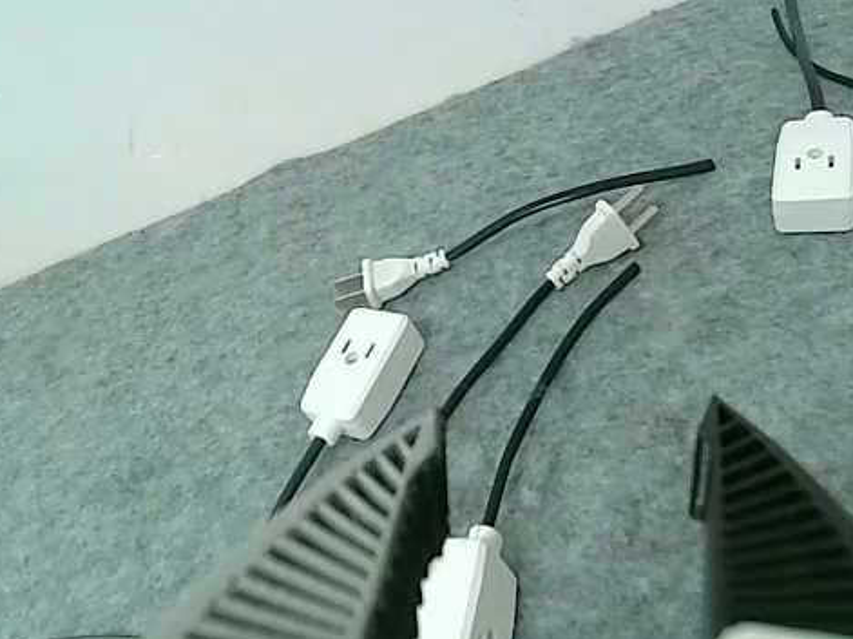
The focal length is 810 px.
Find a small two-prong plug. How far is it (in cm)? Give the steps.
Location: (603, 238)
Edges: (589, 218), (611, 260)
Size in the image = sqrt((611 - 589)^2 + (260 - 218)^2) = 47 px
True size: about 2.0 cm
Depth = focal length * true size / size in the image = 810 * 2.0 / 47 = 34.5 cm
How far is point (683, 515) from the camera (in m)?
0.253
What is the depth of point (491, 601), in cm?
23.4
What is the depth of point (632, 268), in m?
0.329
